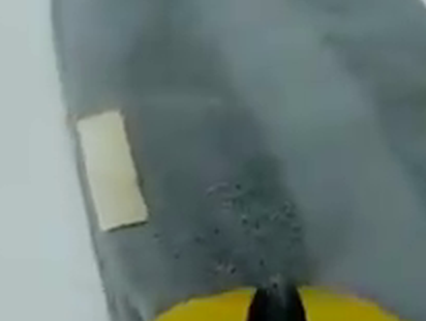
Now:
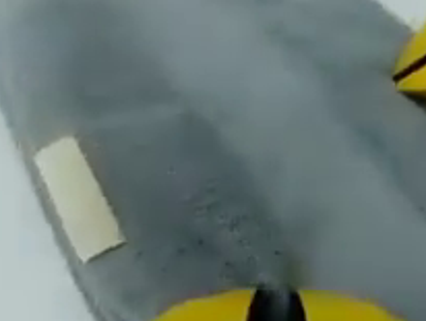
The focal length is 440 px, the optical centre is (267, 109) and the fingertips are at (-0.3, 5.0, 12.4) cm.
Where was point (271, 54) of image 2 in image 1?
[326, 62]
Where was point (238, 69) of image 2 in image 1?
[291, 72]
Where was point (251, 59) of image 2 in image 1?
[305, 64]
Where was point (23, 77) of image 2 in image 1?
[83, 49]
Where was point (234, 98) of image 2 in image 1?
[282, 99]
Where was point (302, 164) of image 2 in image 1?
[339, 172]
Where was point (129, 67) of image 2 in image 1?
[185, 54]
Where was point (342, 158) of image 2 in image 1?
[378, 171]
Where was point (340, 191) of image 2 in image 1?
[370, 202]
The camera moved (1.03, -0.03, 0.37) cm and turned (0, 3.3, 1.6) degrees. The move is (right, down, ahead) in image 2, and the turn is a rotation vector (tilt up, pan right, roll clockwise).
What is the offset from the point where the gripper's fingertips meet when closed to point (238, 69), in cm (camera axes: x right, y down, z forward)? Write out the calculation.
In image 1: (291, 72)
Lens distortion: small
Without the rotation = (291, 72) rotated by (0, -3.3, -1.6) degrees = (265, 72)
Parallax in x = 265 - 238 = 27 px
Pixels from centre = 265 - 267 = -2 px
Depth = (focal length · move right - pixels from centre · move ahead) / parallax = (440 · 1.03 - (-2) · 0.37) / 27 = (453.2 - (-0.74)) / 27 = 453.94 / 27 = 16.8 cm
Right of the camera = (x - centre x) · depth / focal length = (238 - 267) · 16.8 / 440 = -1.1 cm
Down from the camera = (y - centre y) · depth / focal length = (69 - 109) · 16.8 / 440 = -1.5 cm
Offset = (right, down, depth) - fingertips = (-1.1, -1.5, 16.8) - (-0.3, 5.0, 12.4) = (-0.8, -6.5, 4.4) cm
Between the fingers? no
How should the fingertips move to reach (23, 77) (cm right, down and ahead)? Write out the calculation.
In image 1: (83, 49)
Lens distortion: too large to triangulate
Depth by eye ≈ 16.1 cm
Right of the camera ≈ -10.0 cm
Down from the camera ≈ -1.3 cm
Offset = (right, down, depth) - fingertips = (-10.0, -1.3, 16.1) - (-0.3, 5.0, 12.4) = (-9.7, -6.3, 3.7) cm
Between the fingers? no
